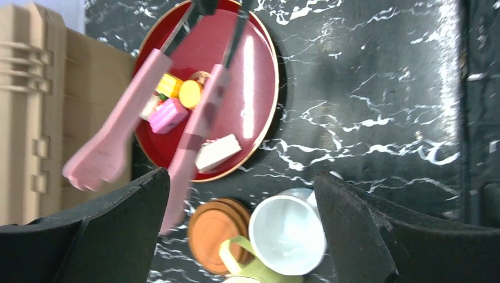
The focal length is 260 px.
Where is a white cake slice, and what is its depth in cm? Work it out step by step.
Position in the image: (214, 153)
Edges: (211, 143), (221, 162)
Size in pixels = √((221 − 211)² + (162 − 143)²) = 21 px
True size ≈ 3.4 cm
Depth = focal length × true size ÷ size in pixels = 260 × 3.4 ÷ 21 = 42.1 cm
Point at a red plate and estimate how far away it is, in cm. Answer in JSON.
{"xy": [247, 109], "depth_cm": 39.6}
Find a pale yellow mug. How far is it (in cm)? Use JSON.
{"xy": [254, 270], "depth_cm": 28.7}
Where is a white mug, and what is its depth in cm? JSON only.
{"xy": [285, 228], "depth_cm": 28.4}
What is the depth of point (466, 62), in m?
0.278
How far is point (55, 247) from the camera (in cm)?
6.1
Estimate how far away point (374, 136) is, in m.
0.318
